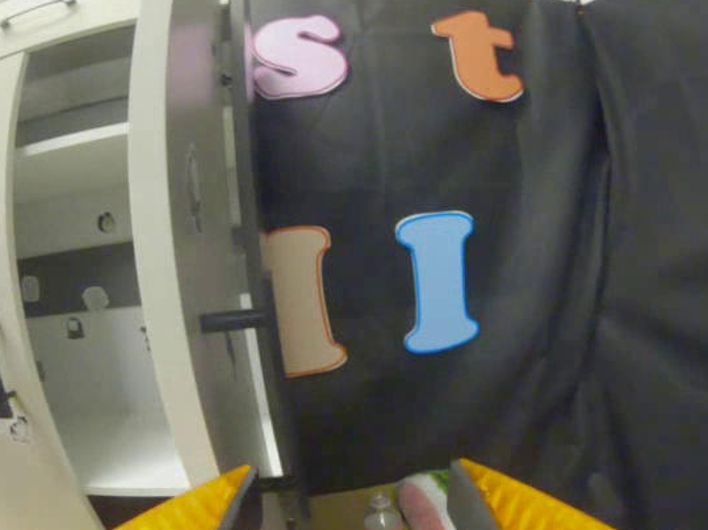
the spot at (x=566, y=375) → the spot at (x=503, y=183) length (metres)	0.46
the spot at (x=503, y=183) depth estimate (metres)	0.75
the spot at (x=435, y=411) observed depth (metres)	0.76
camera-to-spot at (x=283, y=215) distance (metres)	0.70
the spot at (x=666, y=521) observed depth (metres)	0.49
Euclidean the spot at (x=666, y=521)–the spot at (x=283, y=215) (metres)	0.97
